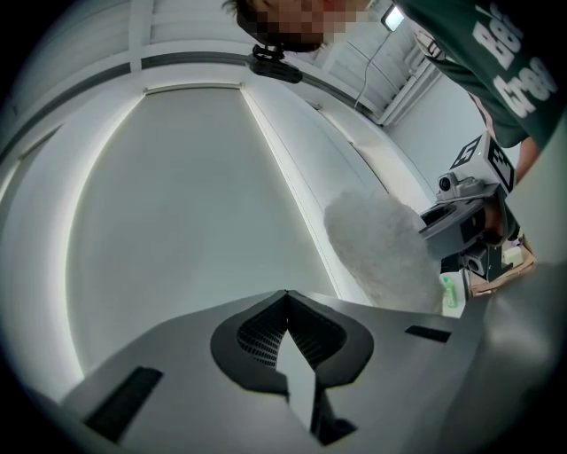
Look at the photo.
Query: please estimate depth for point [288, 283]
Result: 29.1 cm
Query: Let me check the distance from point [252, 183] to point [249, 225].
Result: 14.0 cm
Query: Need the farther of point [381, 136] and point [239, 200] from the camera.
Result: Point [381, 136]
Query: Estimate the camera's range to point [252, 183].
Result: 38.2 cm
